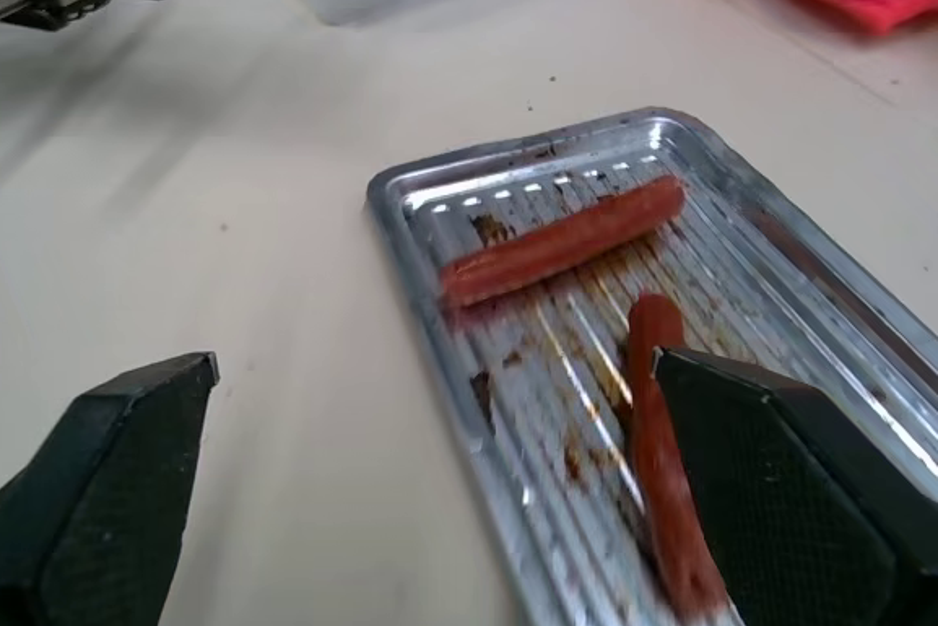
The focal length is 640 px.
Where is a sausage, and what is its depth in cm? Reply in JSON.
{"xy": [558, 239], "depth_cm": 21.5}
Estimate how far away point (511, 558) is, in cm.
16.4
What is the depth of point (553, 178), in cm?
24.8
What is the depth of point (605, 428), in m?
0.18
